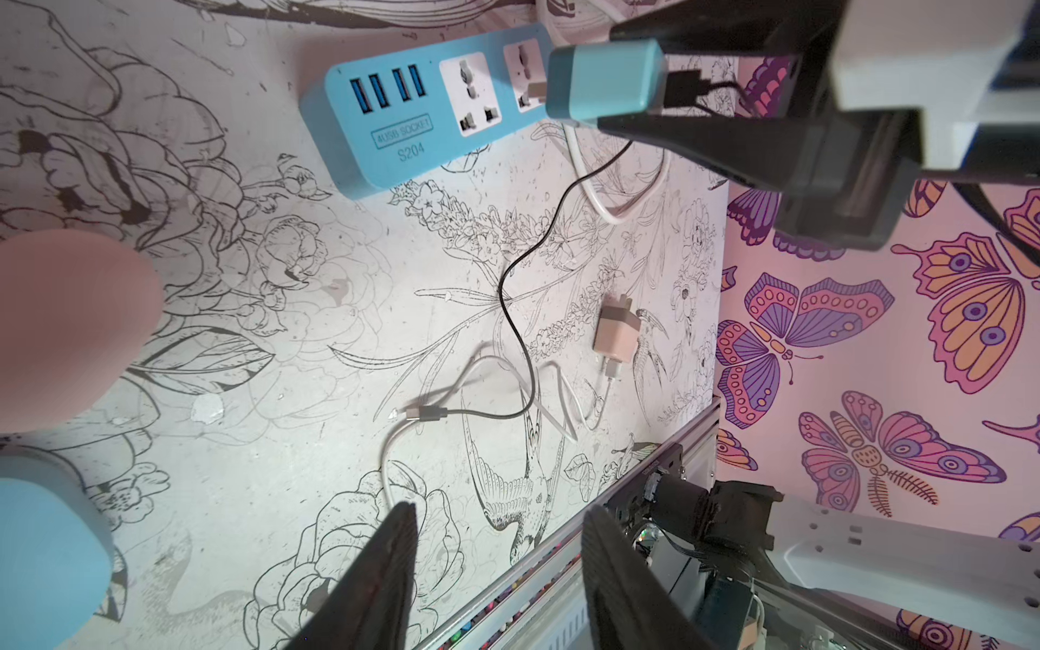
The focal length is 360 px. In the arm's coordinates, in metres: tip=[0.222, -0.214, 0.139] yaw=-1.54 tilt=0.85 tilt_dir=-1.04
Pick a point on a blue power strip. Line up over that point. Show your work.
Blue power strip: pixel (398, 111)
Going straight down, the gripper lands at: (323, 405)
Error right in the picture ~ 0.028 m
Error up in the picture ~ 0.132 m
Picture right, in the arm's axes = (cos(yaw), sin(yaw)) = (cos(-1.54), sin(-1.54)) = (0.031, -1.000)
Picture up, in the arm's axes = (-sin(yaw), cos(yaw)) = (1.000, 0.031)
Move = error right * picture right + error up * picture up = 0.028 * (0.031, -1.000) + 0.132 * (1.000, 0.031) = (0.133, -0.024) m
New position = tip + move = (0.222, -0.214) + (0.133, -0.024) = (0.355, -0.238) m
Length of the move = sqrt(0.133**2 + (-0.024)**2) = 0.135 m
Lined up already (within 0.02 m)? 0.135 >= 0.02, so no
